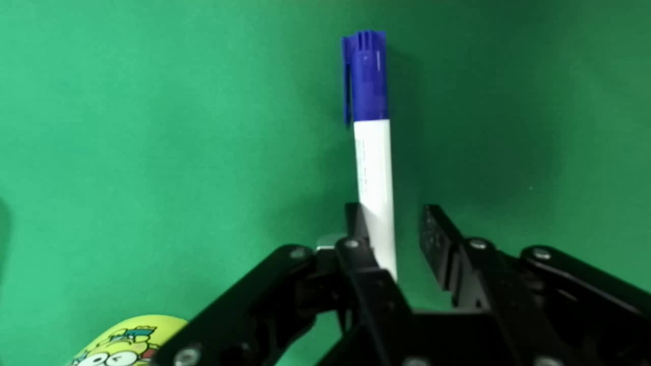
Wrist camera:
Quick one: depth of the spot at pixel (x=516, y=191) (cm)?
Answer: 17.5 cm
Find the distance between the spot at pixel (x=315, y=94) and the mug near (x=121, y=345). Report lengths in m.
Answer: 0.138 m
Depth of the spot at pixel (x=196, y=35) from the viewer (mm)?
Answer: 168 mm
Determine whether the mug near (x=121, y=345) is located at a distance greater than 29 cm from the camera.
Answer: no
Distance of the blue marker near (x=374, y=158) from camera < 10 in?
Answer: yes
